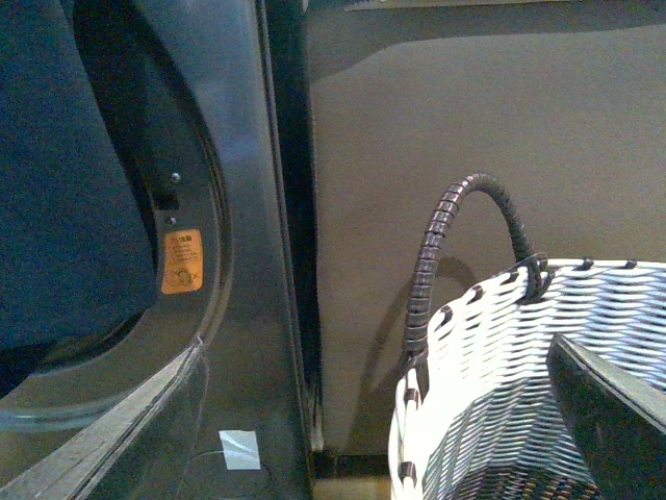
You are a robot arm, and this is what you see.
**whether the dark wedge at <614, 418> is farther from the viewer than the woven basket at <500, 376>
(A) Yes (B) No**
(B)

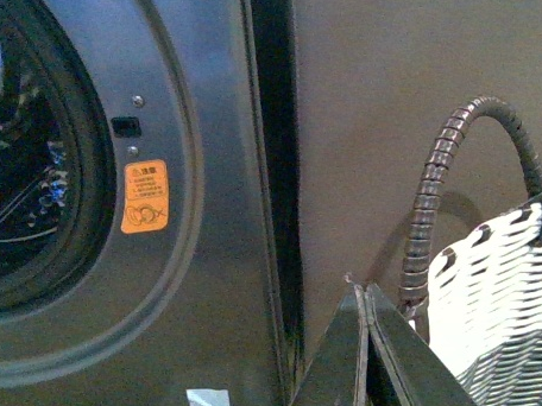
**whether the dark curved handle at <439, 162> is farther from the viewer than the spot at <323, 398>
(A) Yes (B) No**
(A)

